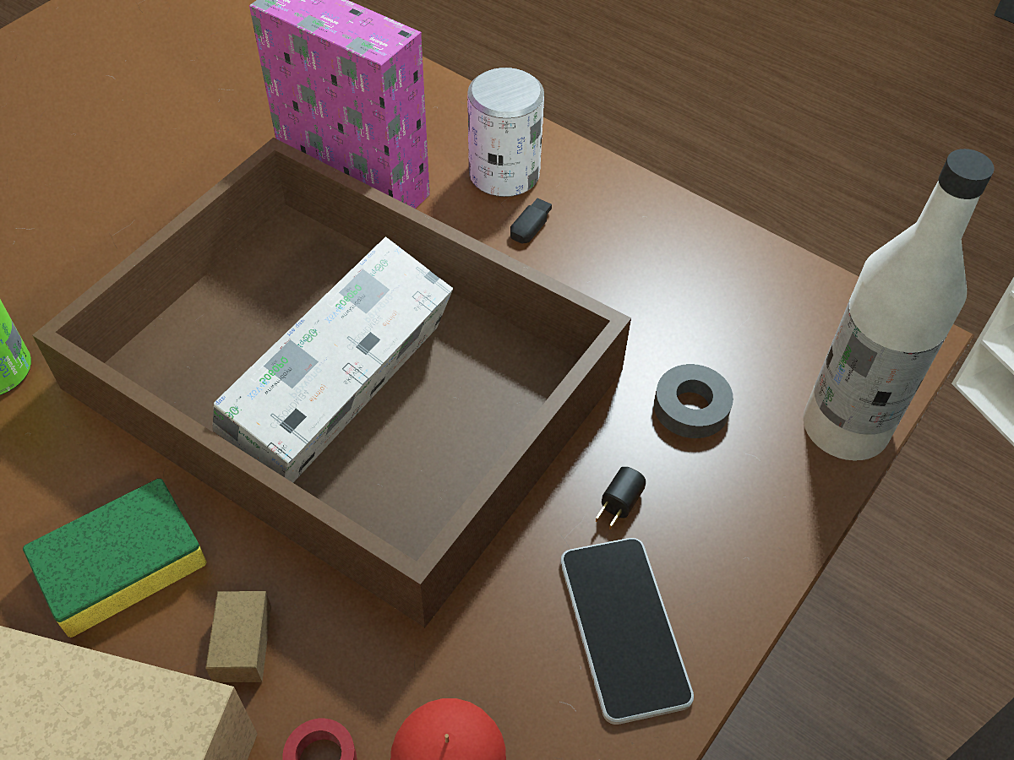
distant one of the phone at column 625, row 632, the can at column 504, row 131 ... can
distant one of the sponge at column 113, row 557, the surface at column 335, row 92 ... surface at column 335, row 92
distant one of the surface at column 368, row 3, the box at column 332, row 361 ... surface at column 368, row 3
